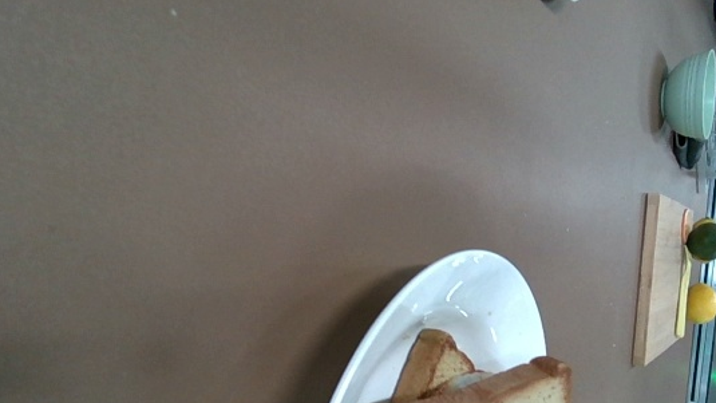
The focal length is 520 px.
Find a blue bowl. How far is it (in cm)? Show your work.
Pixel: (688, 94)
Edges: (685, 136), (691, 57)
Apparent span = sqrt((691 - 685)^2 + (136 - 57)^2) = 79 px
Real span: about 10.3 cm
Depth = focal length * real span / apparent span = 520 * 10.3 / 79 = 67.8 cm
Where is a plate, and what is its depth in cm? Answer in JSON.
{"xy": [471, 295], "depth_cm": 27.2}
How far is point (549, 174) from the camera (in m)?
0.41
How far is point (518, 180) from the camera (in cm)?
35.9
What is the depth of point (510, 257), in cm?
35.9
